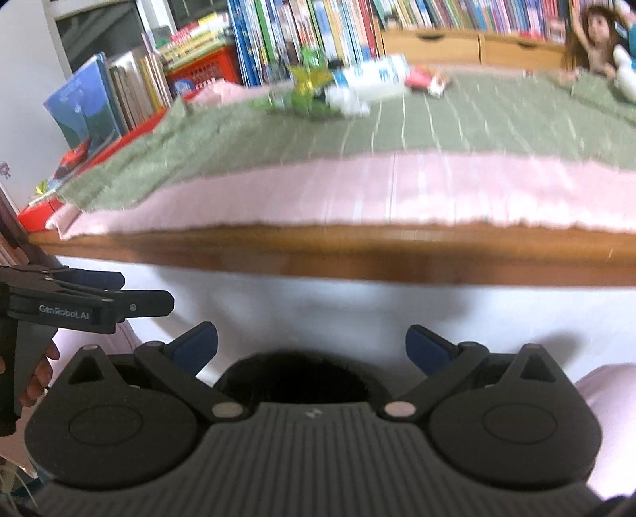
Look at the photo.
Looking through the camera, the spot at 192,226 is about 23.4 centimetres away.
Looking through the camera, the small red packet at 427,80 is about 33.2 centimetres away.
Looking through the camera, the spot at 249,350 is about 46.8 centimetres away.
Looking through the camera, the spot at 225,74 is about 64.7 centimetres away.
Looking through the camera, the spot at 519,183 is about 17.2 centimetres away.
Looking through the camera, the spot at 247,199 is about 23.7 centimetres away.
